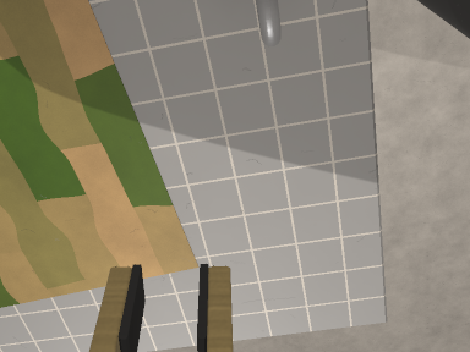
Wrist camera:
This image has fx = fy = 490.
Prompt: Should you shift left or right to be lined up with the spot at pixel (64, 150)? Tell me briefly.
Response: Left.

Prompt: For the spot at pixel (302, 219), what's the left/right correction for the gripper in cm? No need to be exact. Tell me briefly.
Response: I'd say 8 centimetres to the right.

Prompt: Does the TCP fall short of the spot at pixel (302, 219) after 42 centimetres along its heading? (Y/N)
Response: N

